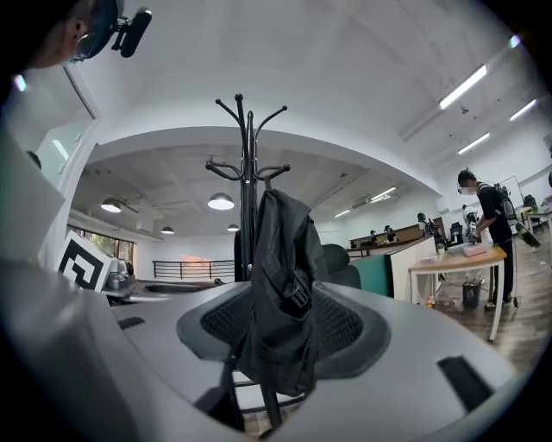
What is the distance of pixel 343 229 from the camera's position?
20.400 feet

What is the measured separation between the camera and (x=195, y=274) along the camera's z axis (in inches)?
195.69

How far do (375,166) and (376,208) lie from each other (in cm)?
463.0

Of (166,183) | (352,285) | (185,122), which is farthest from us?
(166,183)

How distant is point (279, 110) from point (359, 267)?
1072 millimetres

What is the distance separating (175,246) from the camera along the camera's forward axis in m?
4.779

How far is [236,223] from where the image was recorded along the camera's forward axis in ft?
17.098

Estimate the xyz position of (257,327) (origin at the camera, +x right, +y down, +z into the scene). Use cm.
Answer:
(-3.3, 15.8, 15.9)

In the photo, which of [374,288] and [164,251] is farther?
[164,251]

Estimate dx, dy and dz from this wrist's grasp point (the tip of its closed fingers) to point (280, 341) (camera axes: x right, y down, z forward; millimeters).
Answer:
(8, 117, 39)

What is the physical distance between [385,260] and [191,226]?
5827mm

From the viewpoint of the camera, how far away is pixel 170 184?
278.6 cm

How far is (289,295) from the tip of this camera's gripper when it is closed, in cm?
8.8

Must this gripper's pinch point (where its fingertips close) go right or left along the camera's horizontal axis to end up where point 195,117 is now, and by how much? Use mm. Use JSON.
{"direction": "left", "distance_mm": 701}

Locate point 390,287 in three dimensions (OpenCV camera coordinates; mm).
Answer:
(1000, 605, 901)

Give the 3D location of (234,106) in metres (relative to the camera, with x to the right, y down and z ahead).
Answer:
(-0.423, -1.050, 0.943)

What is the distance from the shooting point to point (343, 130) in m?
1.320

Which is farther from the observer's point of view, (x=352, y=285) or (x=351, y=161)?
(x=351, y=161)

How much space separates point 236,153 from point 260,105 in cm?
155.0

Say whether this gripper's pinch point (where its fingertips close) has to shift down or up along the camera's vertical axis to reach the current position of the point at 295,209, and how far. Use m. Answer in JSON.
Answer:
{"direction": "up", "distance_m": 0.075}

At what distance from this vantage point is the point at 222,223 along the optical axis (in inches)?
201.88

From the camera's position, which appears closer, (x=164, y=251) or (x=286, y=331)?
(x=286, y=331)

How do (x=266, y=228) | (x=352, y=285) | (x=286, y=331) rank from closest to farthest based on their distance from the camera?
1. (x=286, y=331)
2. (x=266, y=228)
3. (x=352, y=285)

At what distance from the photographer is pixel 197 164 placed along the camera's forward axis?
8.003 feet

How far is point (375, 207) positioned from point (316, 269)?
21.418ft

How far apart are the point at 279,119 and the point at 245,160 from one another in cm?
99.3

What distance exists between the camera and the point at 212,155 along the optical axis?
2321mm
